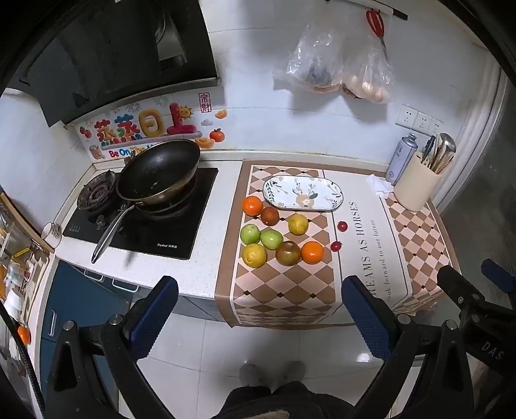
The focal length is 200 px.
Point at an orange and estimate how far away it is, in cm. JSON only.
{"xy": [252, 205], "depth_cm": 58.3}
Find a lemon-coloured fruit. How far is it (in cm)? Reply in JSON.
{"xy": [254, 255], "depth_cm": 48.2}
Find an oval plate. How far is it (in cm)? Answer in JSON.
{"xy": [303, 192], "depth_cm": 66.4}
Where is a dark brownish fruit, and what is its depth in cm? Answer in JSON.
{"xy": [288, 253], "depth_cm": 48.0}
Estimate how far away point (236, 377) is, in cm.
87.5
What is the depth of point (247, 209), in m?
0.586
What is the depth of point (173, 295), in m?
0.101
